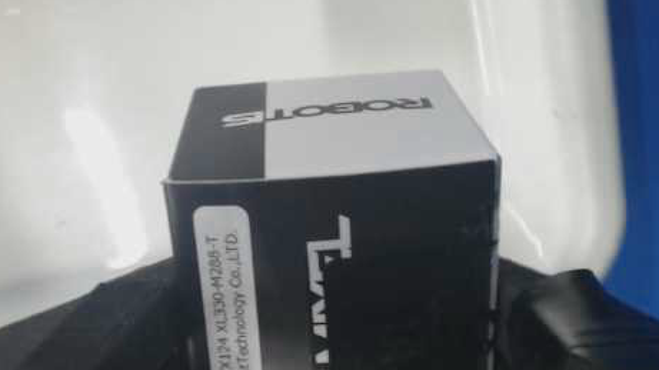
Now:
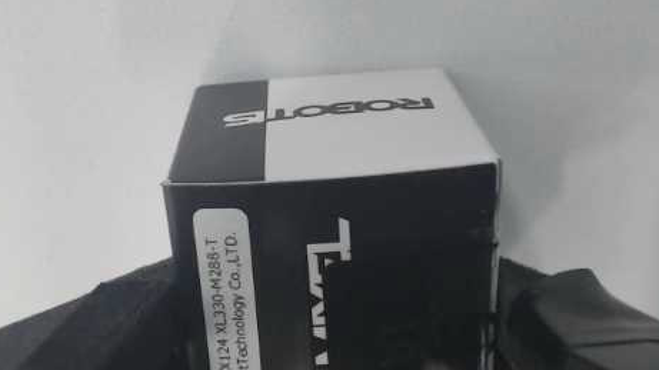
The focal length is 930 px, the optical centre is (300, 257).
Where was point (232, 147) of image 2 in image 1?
moved
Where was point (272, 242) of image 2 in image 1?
moved
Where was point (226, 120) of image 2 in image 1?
moved
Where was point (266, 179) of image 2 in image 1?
moved
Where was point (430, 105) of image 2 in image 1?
moved
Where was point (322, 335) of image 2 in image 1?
moved
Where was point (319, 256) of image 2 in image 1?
moved
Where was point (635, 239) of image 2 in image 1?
out of view
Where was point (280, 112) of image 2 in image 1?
moved
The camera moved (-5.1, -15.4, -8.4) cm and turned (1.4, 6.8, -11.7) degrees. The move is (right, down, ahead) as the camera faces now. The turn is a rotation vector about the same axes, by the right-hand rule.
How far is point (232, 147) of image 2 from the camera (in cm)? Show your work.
Same point in image 1: it moved, so can't triangulate
Depth ≈ 13.4 cm
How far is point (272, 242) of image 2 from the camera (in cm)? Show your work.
Same point in image 1: it moved, so can't triangulate
Depth ≈ 12.4 cm
